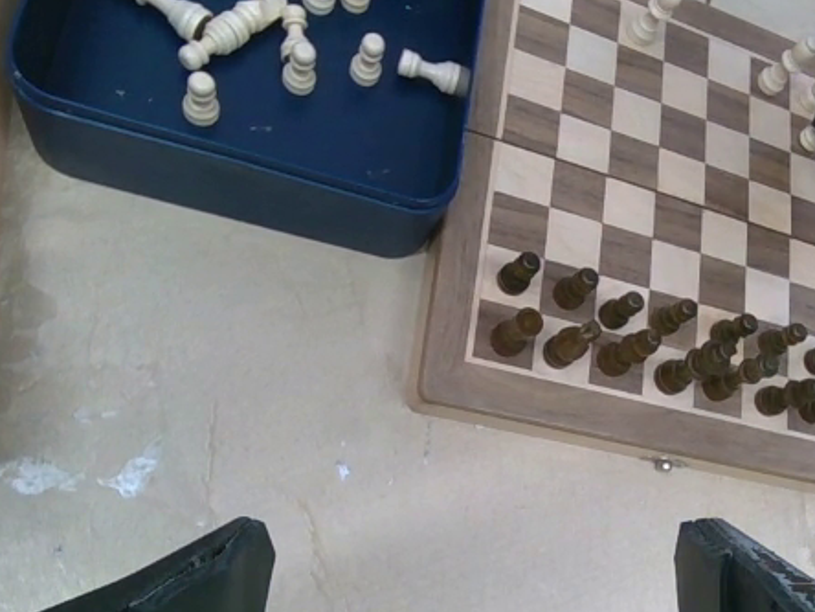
Along where the gripper points, the separation between its tips and the board at (645, 175) is 30.6 centimeters.
Compared with the jaws, the board at (645, 175) is off to the right.
The blue tray at (234, 173) is located 24.9 centimeters from the end effector's fingertips.
